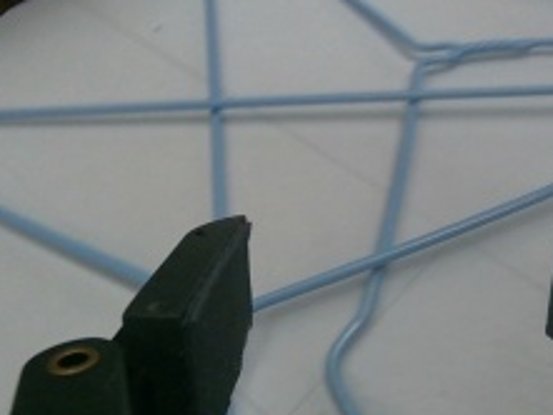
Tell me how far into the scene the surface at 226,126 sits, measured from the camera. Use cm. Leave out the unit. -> 25.0
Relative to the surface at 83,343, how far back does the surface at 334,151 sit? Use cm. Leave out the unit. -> 15.5
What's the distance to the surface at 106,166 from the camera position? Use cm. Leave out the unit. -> 24.7
